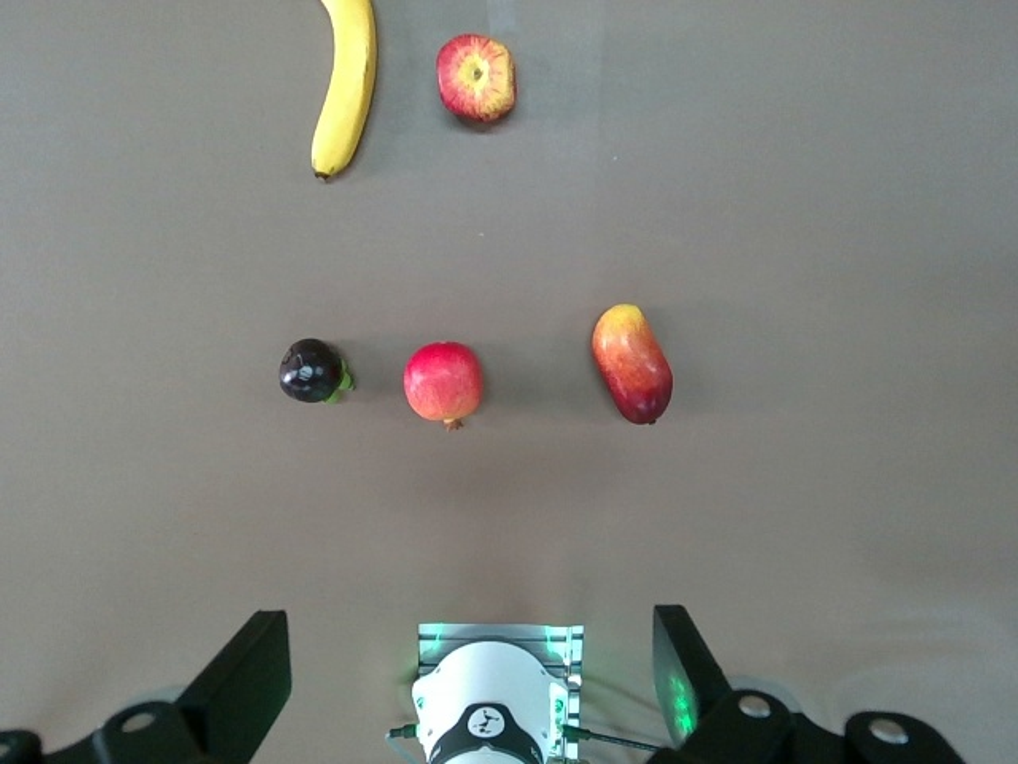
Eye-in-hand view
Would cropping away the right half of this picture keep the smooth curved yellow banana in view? yes
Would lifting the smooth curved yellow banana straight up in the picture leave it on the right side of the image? no
